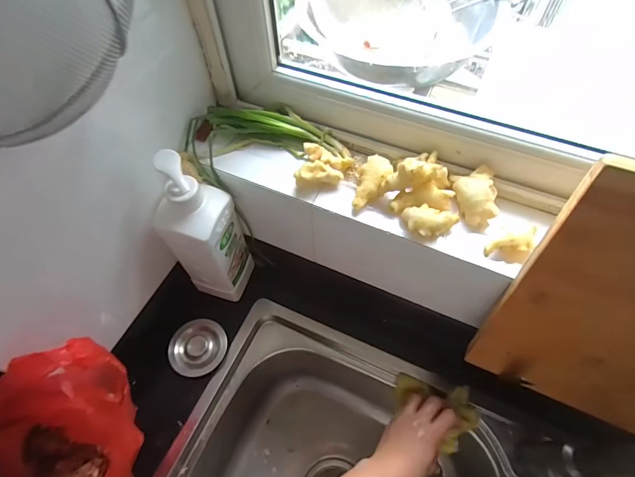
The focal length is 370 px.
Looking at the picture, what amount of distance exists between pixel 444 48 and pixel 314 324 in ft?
1.743

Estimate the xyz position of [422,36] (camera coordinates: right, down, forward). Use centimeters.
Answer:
(18.9, -36.4, 67.6)

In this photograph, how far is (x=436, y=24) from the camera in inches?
26.19

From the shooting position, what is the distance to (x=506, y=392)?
22.04 inches

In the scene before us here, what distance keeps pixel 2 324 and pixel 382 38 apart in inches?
27.66

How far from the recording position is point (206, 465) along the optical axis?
543 millimetres

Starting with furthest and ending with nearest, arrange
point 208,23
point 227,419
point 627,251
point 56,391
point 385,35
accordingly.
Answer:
point 385,35 → point 227,419 → point 208,23 → point 56,391 → point 627,251

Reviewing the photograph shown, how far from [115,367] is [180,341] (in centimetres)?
17.2

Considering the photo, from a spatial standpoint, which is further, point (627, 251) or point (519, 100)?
point (519, 100)

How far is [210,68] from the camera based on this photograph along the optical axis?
465 mm

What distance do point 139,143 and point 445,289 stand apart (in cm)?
55.9

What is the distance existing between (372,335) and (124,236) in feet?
1.468

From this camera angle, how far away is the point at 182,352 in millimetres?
554

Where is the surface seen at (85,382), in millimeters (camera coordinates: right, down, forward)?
(-223, 138, 360)

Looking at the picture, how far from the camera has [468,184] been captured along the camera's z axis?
1.329ft

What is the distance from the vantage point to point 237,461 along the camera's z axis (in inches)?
25.13

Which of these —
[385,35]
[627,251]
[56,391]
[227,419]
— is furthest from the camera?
[385,35]

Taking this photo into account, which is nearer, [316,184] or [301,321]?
[316,184]

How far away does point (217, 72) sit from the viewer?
0.469 meters

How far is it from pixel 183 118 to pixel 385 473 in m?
0.486

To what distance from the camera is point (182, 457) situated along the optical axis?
50.5cm

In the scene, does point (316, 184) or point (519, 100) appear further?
point (519, 100)

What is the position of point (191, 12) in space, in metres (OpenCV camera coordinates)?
(-0.139, -0.249, 0.414)
